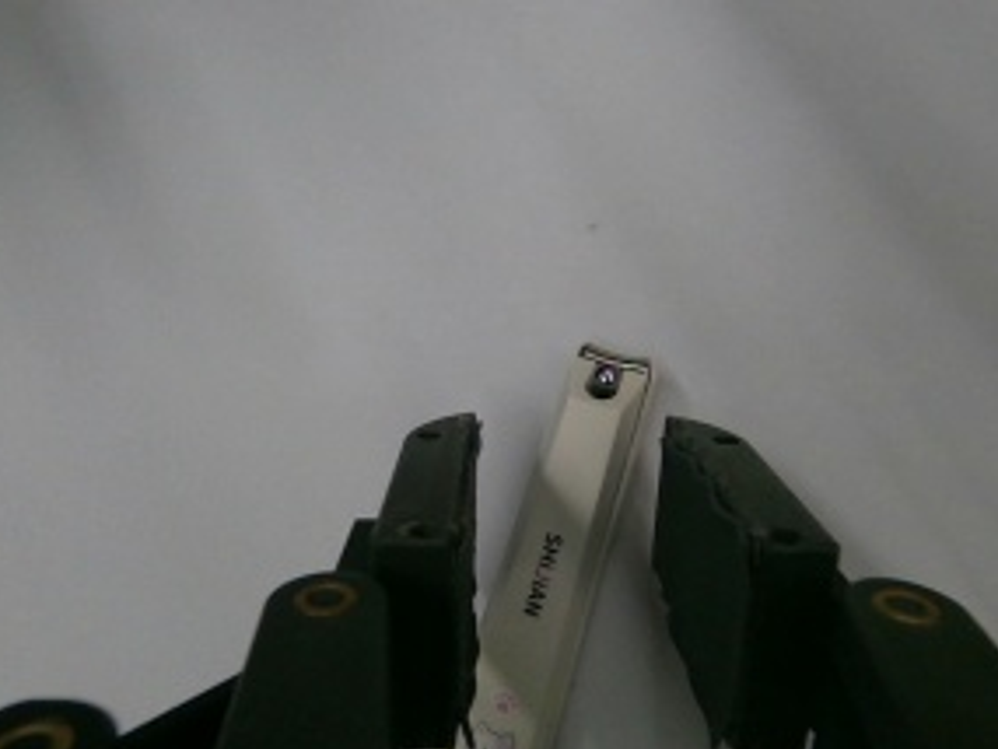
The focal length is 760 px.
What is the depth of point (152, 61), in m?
0.16
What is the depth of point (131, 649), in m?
0.13
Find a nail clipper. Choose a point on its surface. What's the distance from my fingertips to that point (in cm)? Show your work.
Where the fingertips would meet: at (553, 464), depth ≈ 11.2 cm
Nail clipper: at (558, 603), depth ≈ 10.6 cm
Forward = object depth - fingertip depth = 10.6 - 11.2 = -0.6 cm
Right of the fingertips ≈ 0.0 cm
Down from the fingertips ≈ 1.9 cm
Distance = sqrt(forward^2 + right^2 + down^2) = sqrt((-0.6)^2 + 0.0^2 + 1.9^2) = 2.0 cm
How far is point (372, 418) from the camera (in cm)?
13.1
